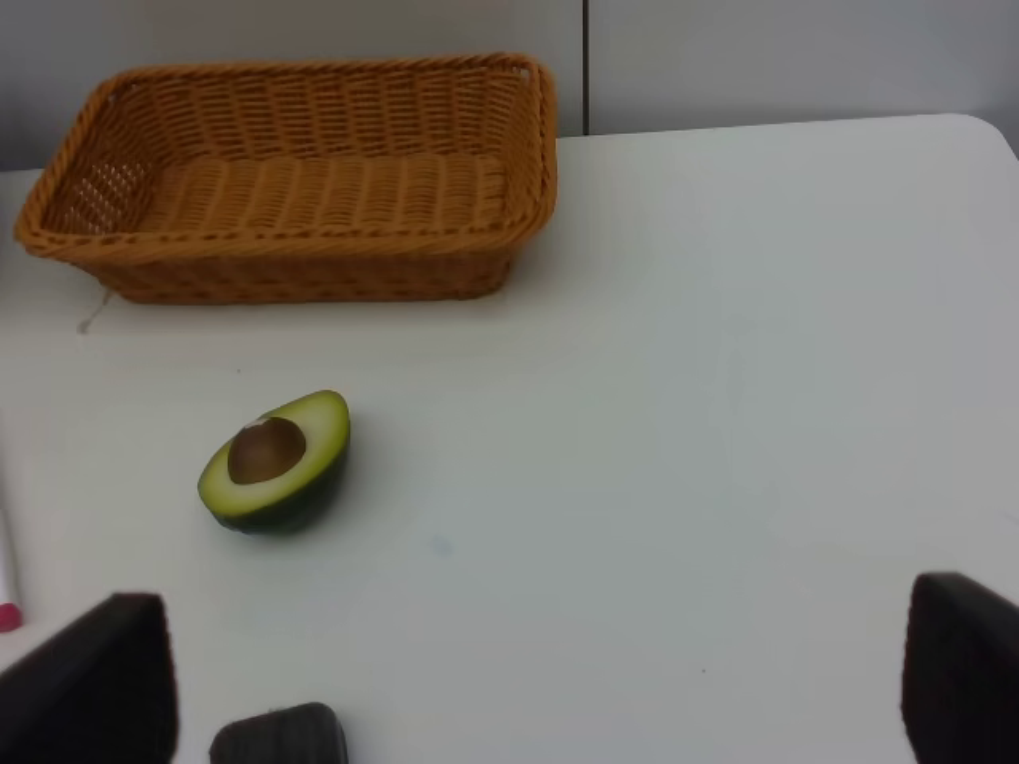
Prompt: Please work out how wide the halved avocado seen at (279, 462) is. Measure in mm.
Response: I'd say 75 mm.

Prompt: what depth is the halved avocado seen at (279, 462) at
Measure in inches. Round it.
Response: I'd estimate 17 in.

